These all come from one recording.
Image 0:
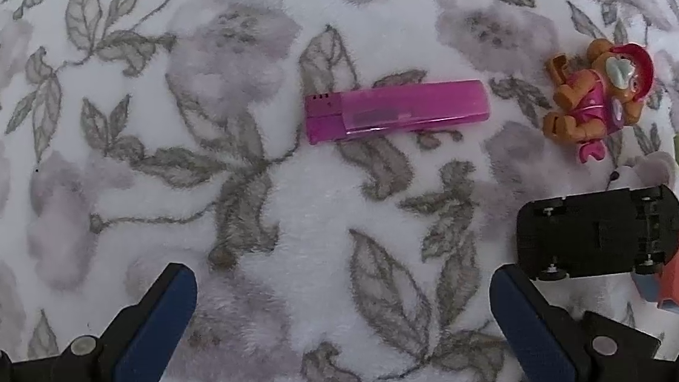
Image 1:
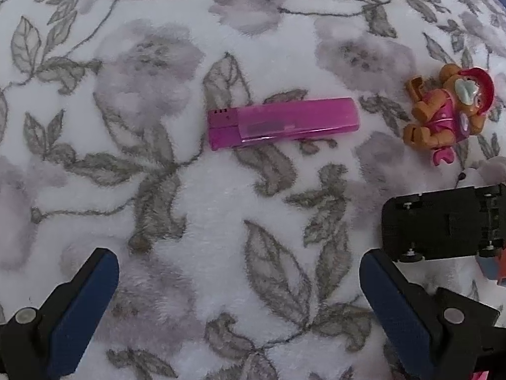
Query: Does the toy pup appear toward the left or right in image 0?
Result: right
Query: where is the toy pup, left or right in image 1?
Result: right
